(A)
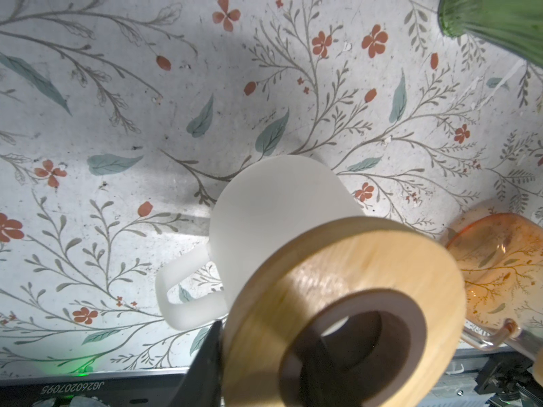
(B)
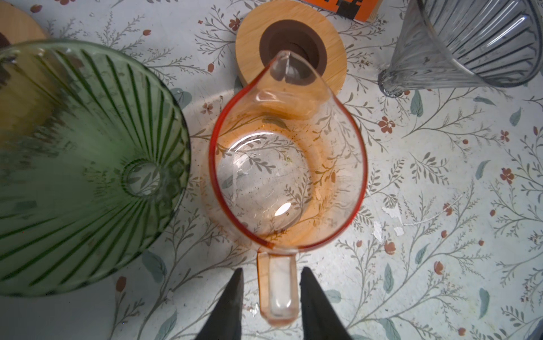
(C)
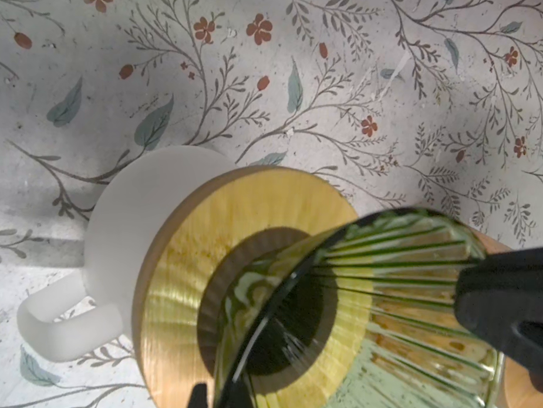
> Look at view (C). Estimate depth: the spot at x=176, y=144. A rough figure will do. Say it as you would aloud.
Twenty-two centimetres
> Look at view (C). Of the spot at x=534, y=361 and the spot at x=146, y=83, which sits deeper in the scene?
The spot at x=146, y=83
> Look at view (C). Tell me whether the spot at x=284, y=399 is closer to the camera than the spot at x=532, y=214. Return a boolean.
True
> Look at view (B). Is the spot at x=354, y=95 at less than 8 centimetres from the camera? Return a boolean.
False
